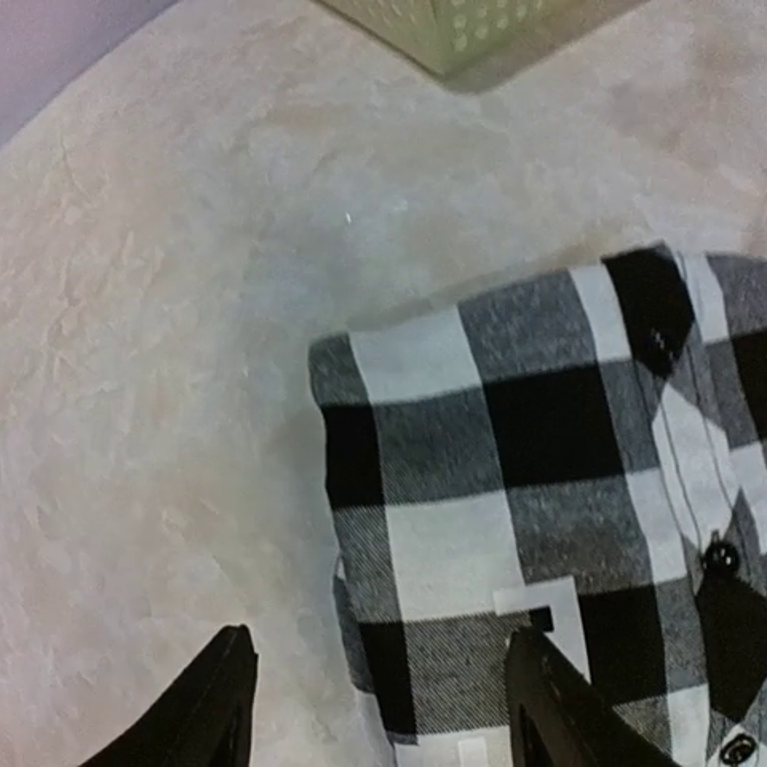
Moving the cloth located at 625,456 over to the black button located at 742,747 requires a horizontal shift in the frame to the right.
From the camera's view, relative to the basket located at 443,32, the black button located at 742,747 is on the right.
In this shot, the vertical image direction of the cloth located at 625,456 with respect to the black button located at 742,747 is up.
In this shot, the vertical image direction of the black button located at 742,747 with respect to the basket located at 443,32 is down.
